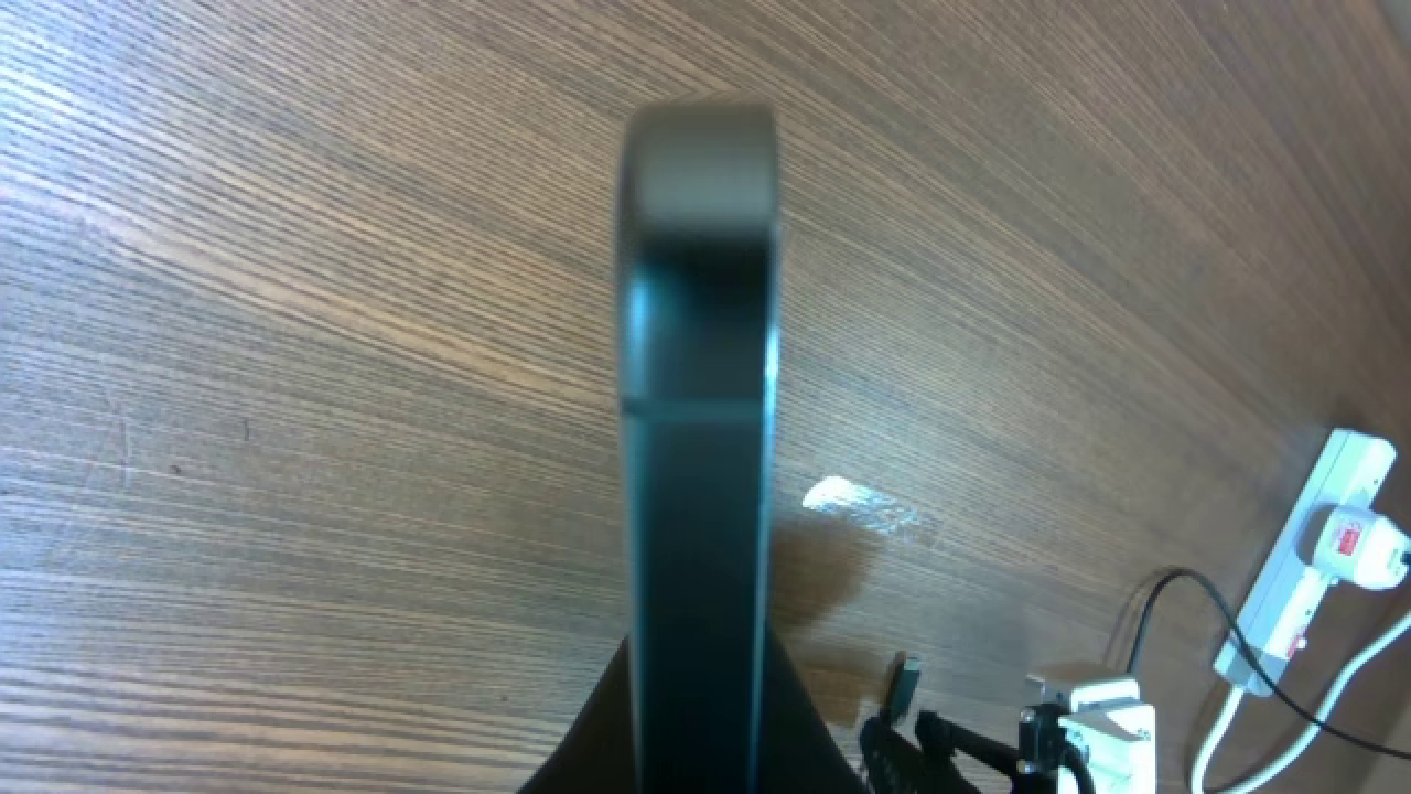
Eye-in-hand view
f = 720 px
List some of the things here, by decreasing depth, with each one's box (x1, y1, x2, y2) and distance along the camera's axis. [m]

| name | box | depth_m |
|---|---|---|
| white power strip | [1213, 430, 1396, 697] | 0.501 |
| white power adapter | [1305, 505, 1411, 591] | 0.473 |

